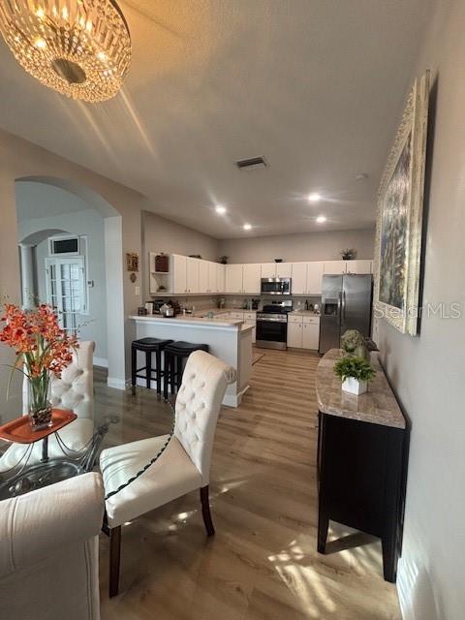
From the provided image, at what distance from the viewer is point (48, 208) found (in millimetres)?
4777

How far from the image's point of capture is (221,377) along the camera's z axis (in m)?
1.47

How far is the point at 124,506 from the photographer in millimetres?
1205

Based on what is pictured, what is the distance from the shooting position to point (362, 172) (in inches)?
119

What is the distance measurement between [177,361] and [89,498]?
2.96 m

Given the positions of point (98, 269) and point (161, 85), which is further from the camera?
point (98, 269)

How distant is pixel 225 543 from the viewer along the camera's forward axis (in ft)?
4.87

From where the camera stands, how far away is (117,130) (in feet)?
7.34

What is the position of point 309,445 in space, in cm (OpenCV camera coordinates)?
(73, 128, 241)

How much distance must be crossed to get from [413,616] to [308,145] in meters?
3.18

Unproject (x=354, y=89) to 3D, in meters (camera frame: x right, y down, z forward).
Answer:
(0.85, -1.54, 1.78)

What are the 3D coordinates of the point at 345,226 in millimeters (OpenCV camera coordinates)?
(2487, -1846, 5609)

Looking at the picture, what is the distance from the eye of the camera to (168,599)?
122 cm

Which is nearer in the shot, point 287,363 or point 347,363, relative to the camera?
point 347,363

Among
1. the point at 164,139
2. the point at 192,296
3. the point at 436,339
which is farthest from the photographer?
the point at 192,296

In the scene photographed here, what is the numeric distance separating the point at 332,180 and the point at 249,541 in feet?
12.1

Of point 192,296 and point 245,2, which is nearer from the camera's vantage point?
point 245,2

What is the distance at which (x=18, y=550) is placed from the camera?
480 mm

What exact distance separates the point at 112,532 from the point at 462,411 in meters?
1.52

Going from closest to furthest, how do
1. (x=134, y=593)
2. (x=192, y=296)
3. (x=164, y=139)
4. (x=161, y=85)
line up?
(x=134, y=593) < (x=161, y=85) < (x=164, y=139) < (x=192, y=296)

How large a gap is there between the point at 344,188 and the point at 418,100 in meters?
2.60

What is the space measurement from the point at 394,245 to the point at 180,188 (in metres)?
2.92

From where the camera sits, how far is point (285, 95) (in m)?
1.83
